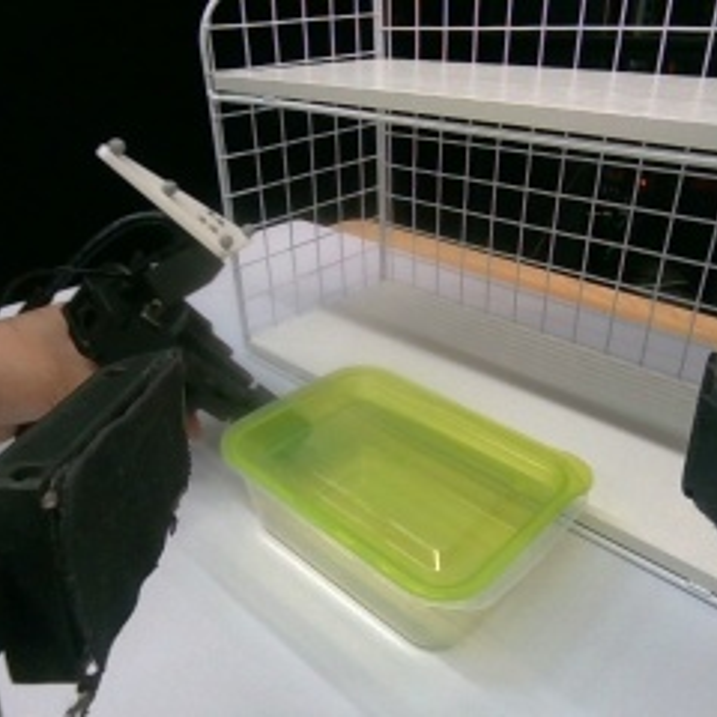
breadth of the container seen at (410, 494)	0.108 m
the container seen at (410, 494) distance to camera	0.320 m
